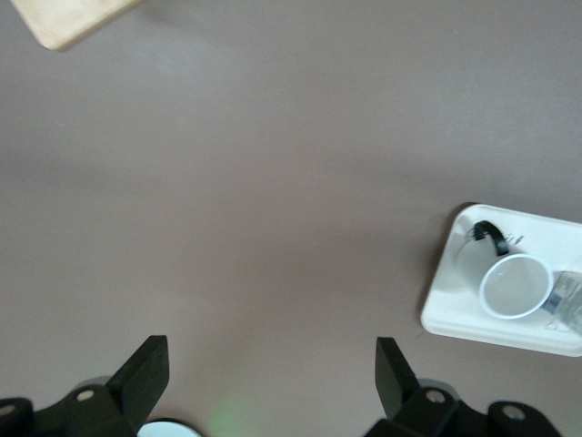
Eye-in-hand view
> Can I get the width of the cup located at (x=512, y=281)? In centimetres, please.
8.2 centimetres.
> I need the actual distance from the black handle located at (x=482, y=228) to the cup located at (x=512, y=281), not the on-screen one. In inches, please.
4.1 inches.
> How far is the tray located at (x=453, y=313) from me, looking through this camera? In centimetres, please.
56.2 centimetres.
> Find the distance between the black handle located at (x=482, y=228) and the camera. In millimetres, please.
477 millimetres.
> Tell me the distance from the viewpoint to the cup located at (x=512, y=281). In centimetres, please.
50.9 centimetres.
